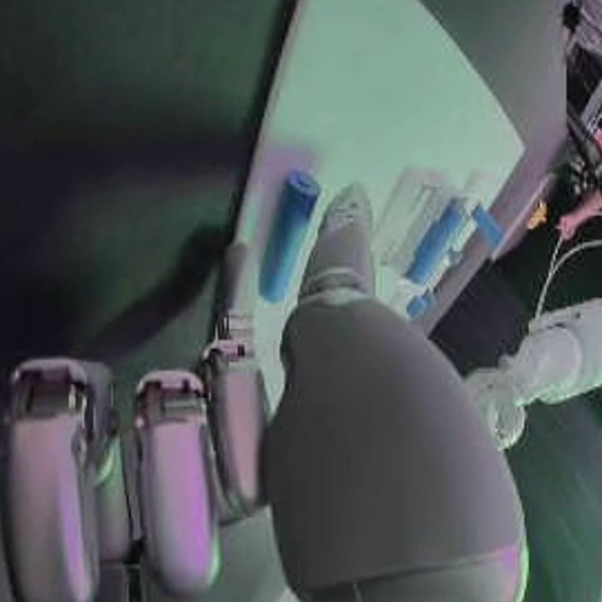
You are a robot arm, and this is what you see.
Input: Need to know the nearer one: the spot at pixel [418, 156] or the peg near [292, 236].
Output: peg near [292, 236]
Input: Of the spot at pixel [74, 274] and the spot at pixel [320, 121], which one is farther from the camera?
Output: spot at pixel [320, 121]
Input: Distance between the spot at pixel [74, 274] and the peg near [292, 236] please
Measure in mm.
Output: 82
